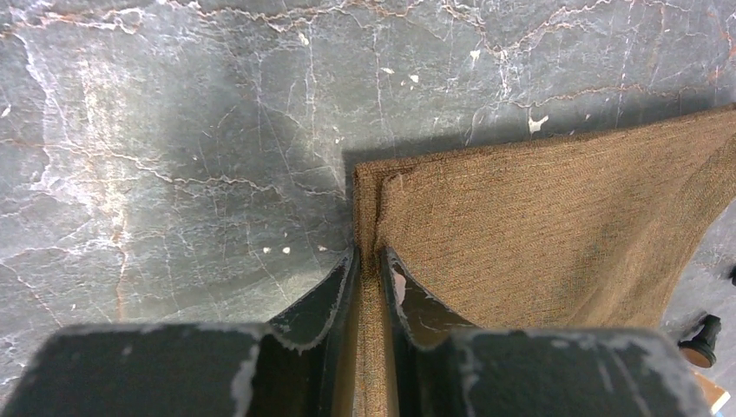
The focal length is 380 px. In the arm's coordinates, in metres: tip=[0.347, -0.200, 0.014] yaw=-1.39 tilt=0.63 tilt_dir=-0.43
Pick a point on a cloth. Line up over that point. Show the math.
Cloth: at (545, 229)
Where the gripper would land: (365, 252)
Gap right in the picture ~ 0.092 m
Gap up in the picture ~ -0.005 m (as if seen from straight overhead; perspective puts the point's pixel above the landing spot)
Picture right, in the arm's axes = (cos(yaw), sin(yaw)) = (cos(-1.39), sin(-1.39)) = (0.180, -0.984)
Picture up, in the arm's axes = (-sin(yaw), cos(yaw)) = (0.984, 0.180)
Move = gap right * picture right + gap up * picture up = 0.092 * (0.180, -0.984) + (-0.005) * (0.984, 0.180) = (0.012, -0.091) m
Target = tip + move = (0.347, -0.200) + (0.012, -0.091) = (0.359, -0.291) m
Length of the move = sqrt(0.012**2 + (-0.091)**2) = 0.092 m
Lined up to begin with (within 0.02 m)? 0.092 >= 0.02, so no
